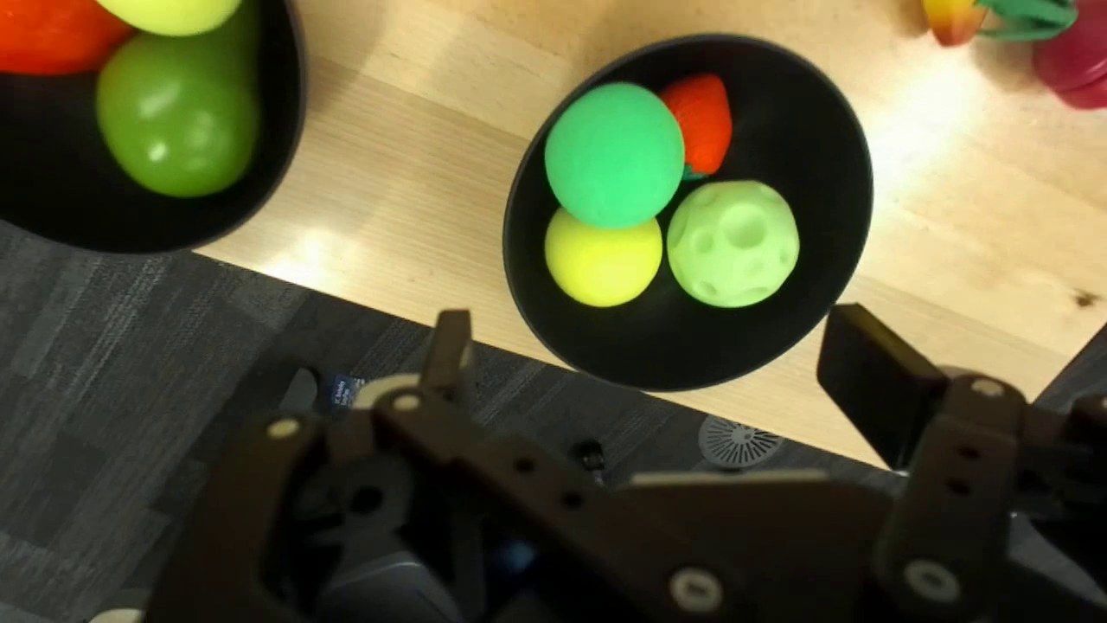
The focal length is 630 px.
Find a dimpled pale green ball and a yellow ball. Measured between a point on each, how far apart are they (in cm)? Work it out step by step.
Dimpled pale green ball: at (732, 245), depth ≈ 29.9 cm
Yellow ball: at (602, 259), depth ≈ 30.3 cm
Difference in the image plane ≈ 6.2 cm
Depth difference = 30.3 − 29.9 = 0.4 cm
Straight-line distance = √(difference in the image plane² + depth difference²) = √(6.2² + 0.4²) = 6.2 cm
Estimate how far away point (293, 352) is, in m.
1.389
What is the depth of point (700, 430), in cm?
157.5
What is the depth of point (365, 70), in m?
0.308
